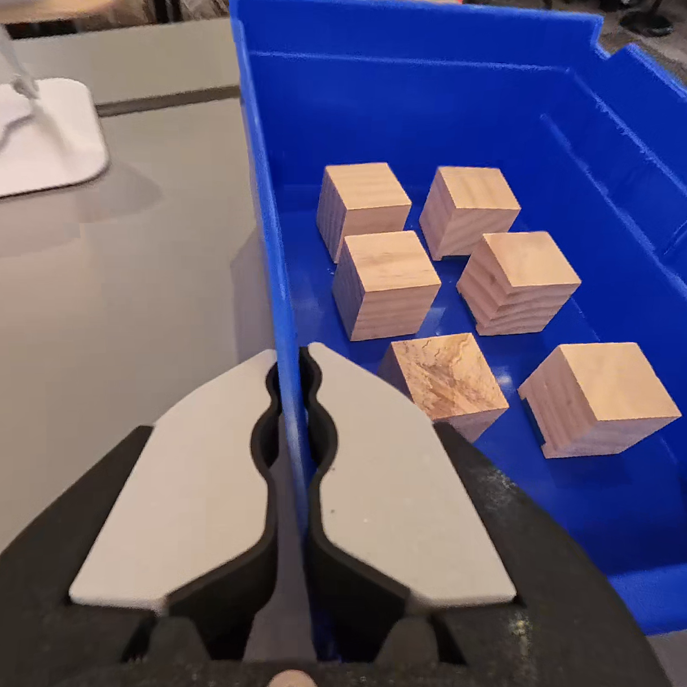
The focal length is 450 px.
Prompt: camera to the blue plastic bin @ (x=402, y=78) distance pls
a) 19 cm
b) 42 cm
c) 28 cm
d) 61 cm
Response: c

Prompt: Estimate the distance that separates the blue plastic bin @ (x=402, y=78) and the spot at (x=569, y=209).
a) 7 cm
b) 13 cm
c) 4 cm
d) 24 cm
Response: b

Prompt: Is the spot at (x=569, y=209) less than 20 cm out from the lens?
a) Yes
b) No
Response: b

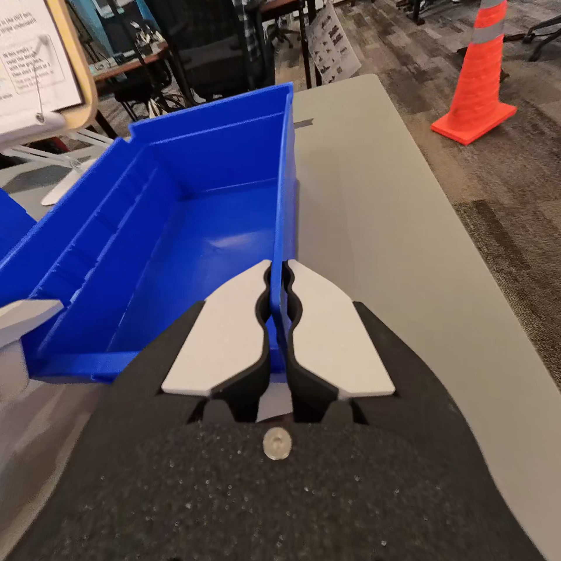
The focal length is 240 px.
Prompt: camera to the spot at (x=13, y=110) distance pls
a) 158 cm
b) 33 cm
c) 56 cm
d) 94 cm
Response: b

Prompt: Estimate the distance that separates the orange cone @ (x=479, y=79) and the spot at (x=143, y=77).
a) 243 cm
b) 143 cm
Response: a

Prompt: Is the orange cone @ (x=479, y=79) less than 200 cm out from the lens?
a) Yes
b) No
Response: a

